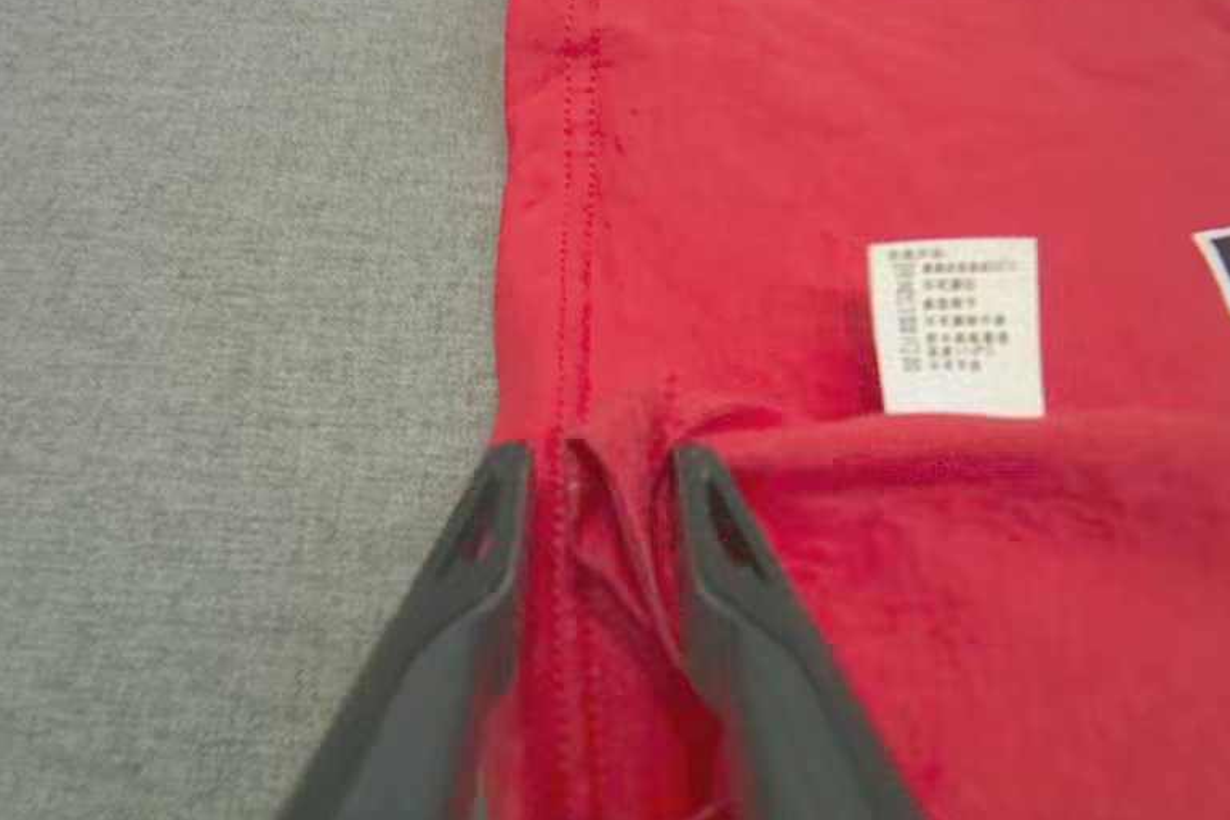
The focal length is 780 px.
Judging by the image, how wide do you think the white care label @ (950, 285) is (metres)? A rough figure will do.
roughly 0.03 metres
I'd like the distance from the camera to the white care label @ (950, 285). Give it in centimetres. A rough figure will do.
roughly 13 centimetres
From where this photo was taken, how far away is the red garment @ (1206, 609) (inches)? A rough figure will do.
roughly 5 inches
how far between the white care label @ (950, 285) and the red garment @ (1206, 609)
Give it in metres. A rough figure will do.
roughly 0.06 metres
